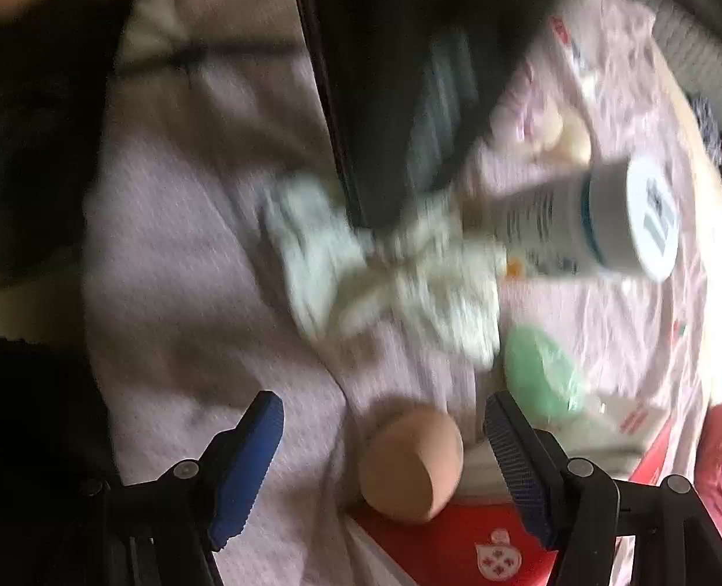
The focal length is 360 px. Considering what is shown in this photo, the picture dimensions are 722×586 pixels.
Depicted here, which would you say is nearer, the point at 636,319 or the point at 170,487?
the point at 170,487

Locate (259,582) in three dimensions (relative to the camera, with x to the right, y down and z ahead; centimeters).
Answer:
(-4.8, 12.5, 11.4)

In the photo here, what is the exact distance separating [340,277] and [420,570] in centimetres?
10.8

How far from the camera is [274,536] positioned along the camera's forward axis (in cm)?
11.8

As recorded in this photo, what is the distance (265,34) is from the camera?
115 mm

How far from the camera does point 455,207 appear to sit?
157mm

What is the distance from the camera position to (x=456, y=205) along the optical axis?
0.517 ft

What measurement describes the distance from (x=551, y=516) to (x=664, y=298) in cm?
41.3

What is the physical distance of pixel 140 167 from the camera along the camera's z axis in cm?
10.3

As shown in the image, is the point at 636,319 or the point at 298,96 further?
the point at 636,319

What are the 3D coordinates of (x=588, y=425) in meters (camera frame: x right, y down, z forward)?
(0.106, 0.063, 0.136)

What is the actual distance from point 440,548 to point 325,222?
0.411 ft

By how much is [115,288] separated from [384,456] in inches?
4.49

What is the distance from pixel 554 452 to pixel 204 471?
0.286ft

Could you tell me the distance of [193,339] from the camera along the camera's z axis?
0.111 metres

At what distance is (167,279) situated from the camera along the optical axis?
0.355ft

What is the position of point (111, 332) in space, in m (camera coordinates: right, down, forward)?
(-0.086, 0.013, 0.101)

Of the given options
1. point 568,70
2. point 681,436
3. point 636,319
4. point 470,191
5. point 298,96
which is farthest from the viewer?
point 681,436

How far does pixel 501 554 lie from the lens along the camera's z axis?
9.0 cm

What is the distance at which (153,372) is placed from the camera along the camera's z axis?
0.348ft

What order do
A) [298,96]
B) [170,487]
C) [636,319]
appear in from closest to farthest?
[170,487]
[298,96]
[636,319]

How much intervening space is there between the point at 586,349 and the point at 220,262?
24.1 centimetres
